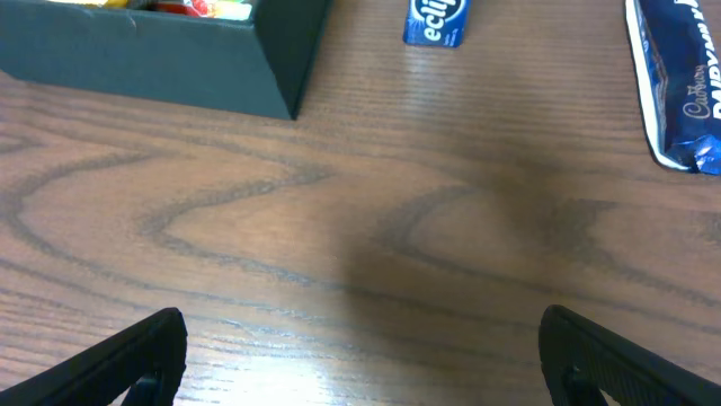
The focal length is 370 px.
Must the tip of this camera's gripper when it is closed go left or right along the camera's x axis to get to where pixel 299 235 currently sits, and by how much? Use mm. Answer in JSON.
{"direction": "left", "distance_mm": 32}

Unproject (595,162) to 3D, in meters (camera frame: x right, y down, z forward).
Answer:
(0.137, -0.022, 0.208)

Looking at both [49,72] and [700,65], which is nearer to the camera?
[700,65]

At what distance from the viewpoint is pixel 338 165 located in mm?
217

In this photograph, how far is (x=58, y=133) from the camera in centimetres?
23.7

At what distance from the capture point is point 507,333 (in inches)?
7.11

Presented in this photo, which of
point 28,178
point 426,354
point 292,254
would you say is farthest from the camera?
point 28,178

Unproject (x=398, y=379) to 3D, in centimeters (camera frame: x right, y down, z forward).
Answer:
(2.0, 8.6, 17.7)

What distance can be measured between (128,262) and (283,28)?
0.15 m

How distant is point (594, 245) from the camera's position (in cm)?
19.3

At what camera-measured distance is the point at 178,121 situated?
0.769ft

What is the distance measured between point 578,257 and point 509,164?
0.203 feet

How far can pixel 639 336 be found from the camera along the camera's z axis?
17.6 centimetres

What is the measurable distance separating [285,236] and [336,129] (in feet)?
0.24

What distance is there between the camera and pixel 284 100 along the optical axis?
0.21 metres

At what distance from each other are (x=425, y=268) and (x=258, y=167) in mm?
114

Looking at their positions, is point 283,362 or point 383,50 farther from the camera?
point 383,50

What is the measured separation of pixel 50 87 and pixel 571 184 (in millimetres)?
344

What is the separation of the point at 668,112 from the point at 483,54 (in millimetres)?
108

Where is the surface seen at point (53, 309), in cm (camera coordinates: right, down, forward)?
(-16.7, 5.9, 19.9)

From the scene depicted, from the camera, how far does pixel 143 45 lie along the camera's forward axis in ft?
0.61

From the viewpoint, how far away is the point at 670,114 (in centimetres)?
20.0

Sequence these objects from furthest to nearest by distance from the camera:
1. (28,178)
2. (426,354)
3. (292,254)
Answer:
(28,178) > (292,254) > (426,354)

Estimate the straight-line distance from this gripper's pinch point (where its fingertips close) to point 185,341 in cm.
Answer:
4.7

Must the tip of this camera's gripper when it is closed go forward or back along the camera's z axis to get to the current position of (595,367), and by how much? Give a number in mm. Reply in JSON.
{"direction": "back", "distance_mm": 25}

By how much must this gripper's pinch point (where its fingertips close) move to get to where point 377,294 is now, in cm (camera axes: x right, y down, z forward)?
(1.1, 1.4, 9.6)

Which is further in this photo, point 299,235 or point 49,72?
point 49,72
